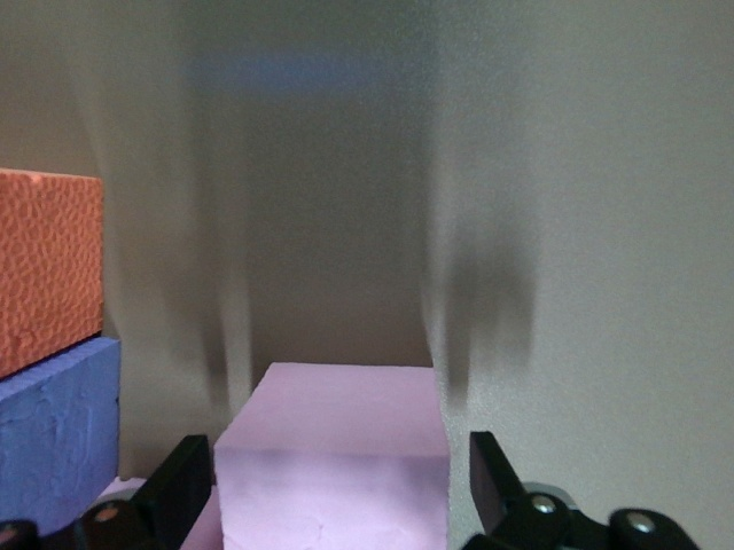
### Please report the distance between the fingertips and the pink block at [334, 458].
About 2.0 in straight-line.

